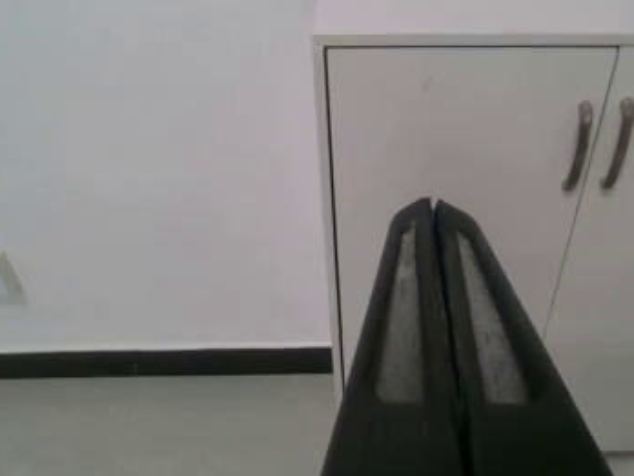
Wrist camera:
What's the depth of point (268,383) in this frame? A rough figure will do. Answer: approx. 1.05 metres
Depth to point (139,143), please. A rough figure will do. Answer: approx. 0.80 metres
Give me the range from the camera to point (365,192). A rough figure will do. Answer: approx. 0.51 metres
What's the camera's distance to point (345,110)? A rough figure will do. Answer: approx. 0.46 metres
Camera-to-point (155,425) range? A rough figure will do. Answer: approx. 1.01 metres
